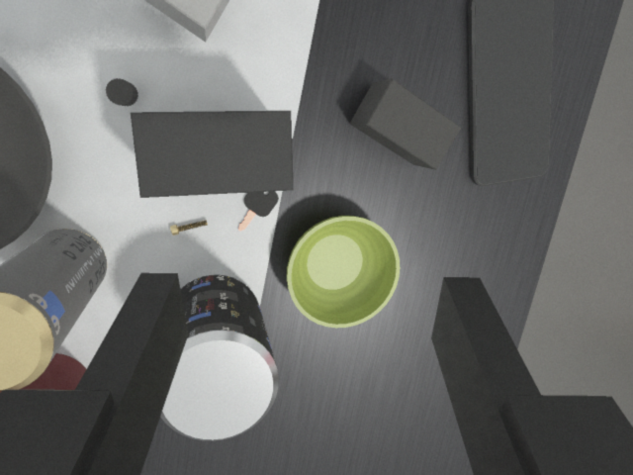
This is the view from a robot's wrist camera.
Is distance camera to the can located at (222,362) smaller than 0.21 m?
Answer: no
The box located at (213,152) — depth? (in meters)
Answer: 0.249
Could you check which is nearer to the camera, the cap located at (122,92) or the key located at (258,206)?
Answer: cap
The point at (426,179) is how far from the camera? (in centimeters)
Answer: 38.6
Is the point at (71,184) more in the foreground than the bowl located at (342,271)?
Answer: yes
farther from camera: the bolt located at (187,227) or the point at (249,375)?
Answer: bolt located at (187,227)
